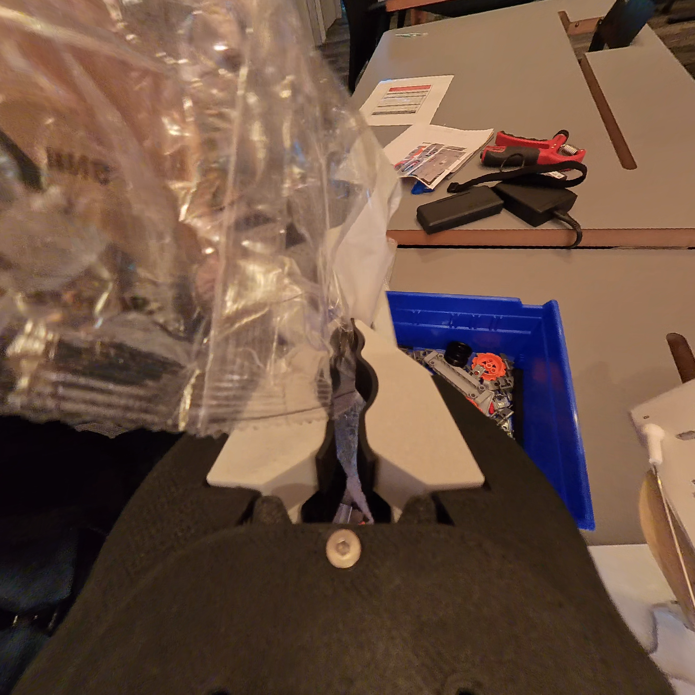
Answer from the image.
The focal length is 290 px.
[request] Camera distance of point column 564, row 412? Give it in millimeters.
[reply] 257 mm, roughly.
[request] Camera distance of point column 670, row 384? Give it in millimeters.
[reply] 338 mm, roughly.
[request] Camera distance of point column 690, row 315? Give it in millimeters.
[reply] 376 mm, roughly.
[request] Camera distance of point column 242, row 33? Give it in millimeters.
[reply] 95 mm, roughly.
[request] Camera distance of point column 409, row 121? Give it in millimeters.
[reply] 719 mm, roughly.
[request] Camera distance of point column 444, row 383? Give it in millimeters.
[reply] 92 mm, roughly.
